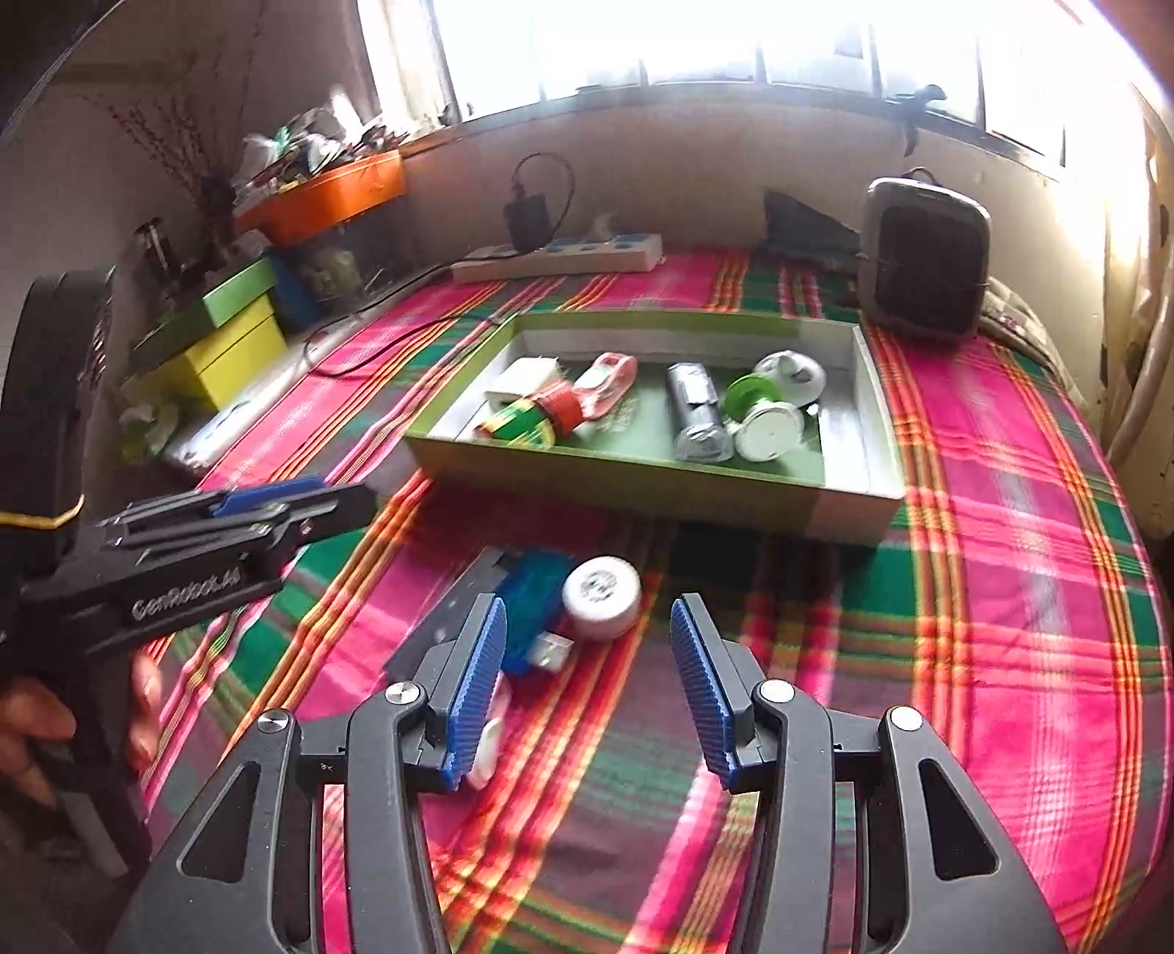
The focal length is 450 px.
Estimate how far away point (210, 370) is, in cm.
39.7
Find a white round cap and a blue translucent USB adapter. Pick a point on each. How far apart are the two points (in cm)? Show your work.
White round cap: pixel (602, 588), depth ≈ 16.5 cm
Blue translucent USB adapter: pixel (533, 599), depth ≈ 17.4 cm
Difference across the image ≈ 2.8 cm
Depth difference = 17.4 − 16.5 = 0.9 cm
Distance = √(difference across the image² + depth difference²) = √(2.8² + 0.9²) = 2.9 cm
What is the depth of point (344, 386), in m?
0.374
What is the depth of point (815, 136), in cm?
33.8
